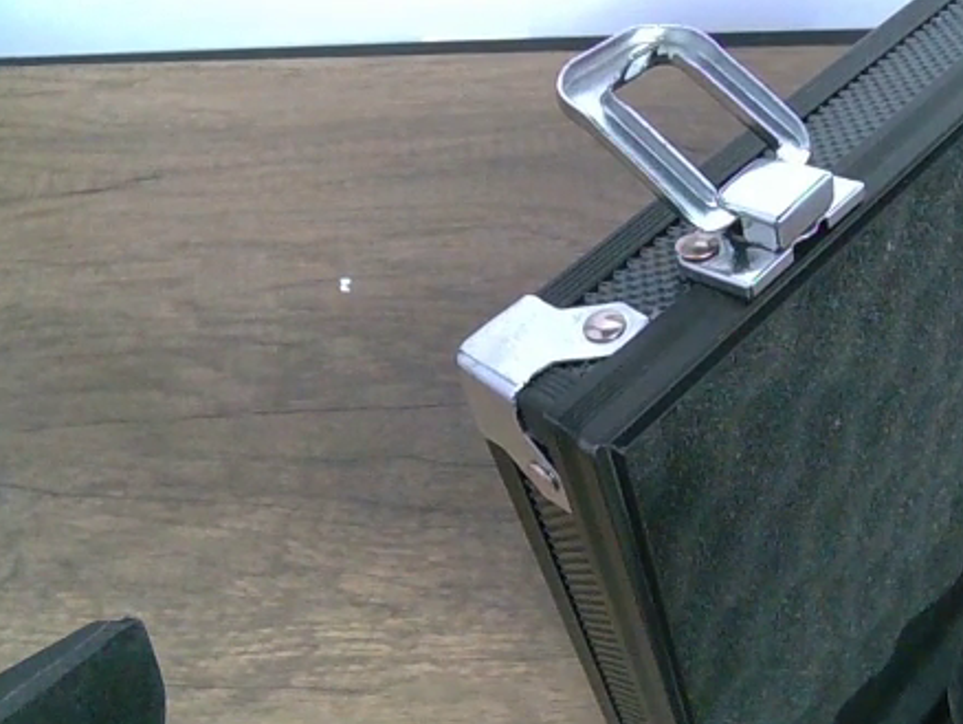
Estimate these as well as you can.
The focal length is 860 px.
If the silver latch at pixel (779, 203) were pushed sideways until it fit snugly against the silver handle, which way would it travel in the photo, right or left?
left

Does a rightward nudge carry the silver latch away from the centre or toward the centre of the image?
away from the centre

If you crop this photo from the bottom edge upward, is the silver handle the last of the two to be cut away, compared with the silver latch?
yes

